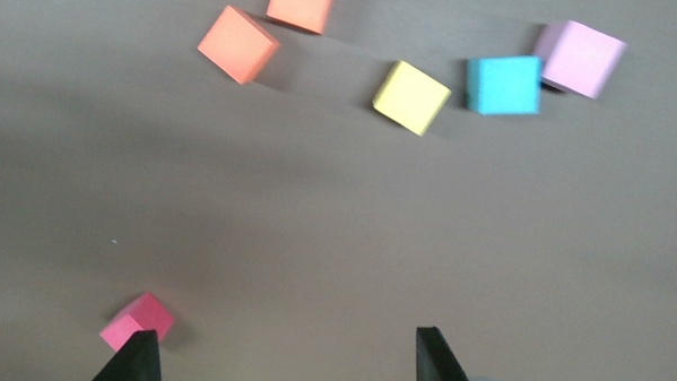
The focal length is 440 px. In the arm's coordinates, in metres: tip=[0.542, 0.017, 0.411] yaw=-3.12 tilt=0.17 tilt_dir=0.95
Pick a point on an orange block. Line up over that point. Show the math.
Orange block: at (236, 43)
Spot straight below the gripper: (339, 140)
Error right in the picture ≈ -0.111 m
Error up in the picture ≈ 0.118 m
Picture right, in the arm's axes = (cos(yaw), sin(yaw)) = (cos(-3.12), sin(-3.12)) = (-1.000, -0.022)
Picture up, in the arm's axes = (-sin(yaw), cos(yaw)) = (0.022, -1.000)
Move = error right × picture right + error up × picture up = -0.111 × (-1.000, -0.022) + 0.118 × (0.022, -1.000) = (0.114, -0.116) m
New position = tip + move = (0.542, 0.017) + (0.114, -0.116) = (0.656, -0.099) m
Length of the move = √(0.114² + (-0.116)²) = 0.163 m
Already lined up (within 0.02 m)? 0.163 ≥ 0.02, so no
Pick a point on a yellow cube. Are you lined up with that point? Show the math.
Yellow cube: at (409, 98)
Spot straight below the gripper: (339, 140)
Error right in the picture ≈ 0.079 m
Error up in the picture ≈ 0.057 m
Picture right, in the arm's axes = (cos(yaw), sin(yaw)) = (cos(-3.12), sin(-3.12)) = (-1.000, -0.022)
Picture up, in the arm's axes = (-sin(yaw), cos(yaw)) = (0.022, -1.000)
Move = error right × picture right + error up × picture up = 0.079 × (-1.000, -0.022) + 0.057 × (0.022, -1.000) = (-0.078, -0.059) m
New position = tip + move = (0.542, 0.017) + (-0.078, -0.059) = (0.464, -0.042) m
Length of the move = √((-0.078)² + (-0.059)²) = 0.098 m
Lined up (within 0.02 m)? 0.098 ≥ 0.02, so no
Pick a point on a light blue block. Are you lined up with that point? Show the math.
Light blue block: at (502, 85)
Spot straight below the gripper: (339, 140)
Error right in the picture ≈ 0.178 m
Error up in the picture ≈ 0.072 m
Picture right, in the arm's axes = (cos(yaw), sin(yaw)) = (cos(-3.12), sin(-3.12)) = (-1.000, -0.022)
Picture up, in the arm's axes = (-sin(yaw), cos(yaw)) = (0.022, -1.000)
Move = error right × picture right + error up × picture up = 0.178 × (-1.000, -0.022) + 0.072 × (0.022, -1.000) = (-0.176, -0.076) m
New position = tip + move = (0.542, 0.017) + (-0.176, -0.076) = (0.366, -0.059) m
Length of the move = √((-0.176)² + (-0.076)²) = 0.192 m
Lined up (within 0.02 m)? 0.192 ≥ 0.02, so no
